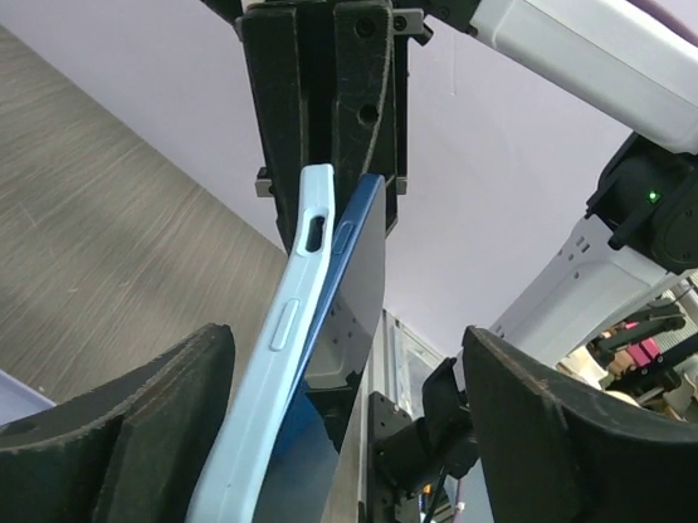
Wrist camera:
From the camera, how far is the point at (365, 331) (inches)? 7.3 in.
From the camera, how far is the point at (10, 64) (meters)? 0.535 m.
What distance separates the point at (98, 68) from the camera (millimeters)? 622 mm.
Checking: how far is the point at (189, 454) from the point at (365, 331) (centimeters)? 8.8 cm.
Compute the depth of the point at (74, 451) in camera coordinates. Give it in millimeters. 64 mm.
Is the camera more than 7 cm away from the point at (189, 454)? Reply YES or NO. YES.
